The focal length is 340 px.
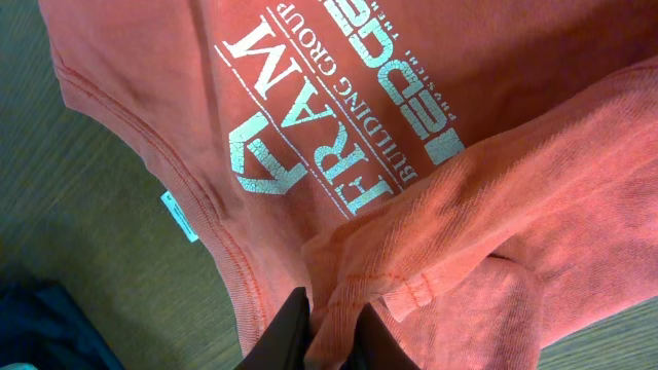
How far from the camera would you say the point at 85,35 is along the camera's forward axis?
17.8 cm

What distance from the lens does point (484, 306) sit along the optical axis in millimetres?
144

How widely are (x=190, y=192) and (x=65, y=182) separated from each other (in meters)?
0.105

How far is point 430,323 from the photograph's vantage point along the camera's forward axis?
0.150 metres

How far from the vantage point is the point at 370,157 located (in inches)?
5.96

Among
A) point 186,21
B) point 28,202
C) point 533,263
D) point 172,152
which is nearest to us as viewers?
point 533,263

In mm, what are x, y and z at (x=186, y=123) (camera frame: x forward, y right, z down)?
(178, -77, -33)

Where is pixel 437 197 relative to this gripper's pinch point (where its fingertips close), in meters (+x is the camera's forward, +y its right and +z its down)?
(0.011, 0.035, -0.030)

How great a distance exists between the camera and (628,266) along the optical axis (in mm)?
128

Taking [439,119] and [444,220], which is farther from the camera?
[439,119]

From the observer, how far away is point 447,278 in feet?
0.423

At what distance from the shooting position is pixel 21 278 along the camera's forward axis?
0.266 meters

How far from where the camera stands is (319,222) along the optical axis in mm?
166

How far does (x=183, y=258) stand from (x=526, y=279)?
7.38 inches

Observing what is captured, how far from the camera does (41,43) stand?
0.639 ft

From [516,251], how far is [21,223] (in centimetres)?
32.7

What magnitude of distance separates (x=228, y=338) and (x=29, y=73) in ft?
0.680

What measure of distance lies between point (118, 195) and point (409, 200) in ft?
0.622

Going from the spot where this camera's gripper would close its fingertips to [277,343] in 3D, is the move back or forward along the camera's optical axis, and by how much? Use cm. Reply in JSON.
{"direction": "back", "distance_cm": 3.2}

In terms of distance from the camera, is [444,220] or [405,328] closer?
[444,220]

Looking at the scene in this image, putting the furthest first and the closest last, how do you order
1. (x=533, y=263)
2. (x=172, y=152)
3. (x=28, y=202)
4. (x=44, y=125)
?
(x=28, y=202) > (x=44, y=125) > (x=172, y=152) > (x=533, y=263)

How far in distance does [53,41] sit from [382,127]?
0.189 m

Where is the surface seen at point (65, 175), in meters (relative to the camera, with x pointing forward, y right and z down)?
(0.219, -0.176, -0.007)

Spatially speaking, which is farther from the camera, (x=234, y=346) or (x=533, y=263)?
(x=234, y=346)

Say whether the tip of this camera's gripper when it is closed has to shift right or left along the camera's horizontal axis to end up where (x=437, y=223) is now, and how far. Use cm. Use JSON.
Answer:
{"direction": "right", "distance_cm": 3.4}

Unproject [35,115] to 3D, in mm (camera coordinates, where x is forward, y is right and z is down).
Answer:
(212, -190, -45)

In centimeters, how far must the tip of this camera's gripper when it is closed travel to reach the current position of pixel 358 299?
1.8
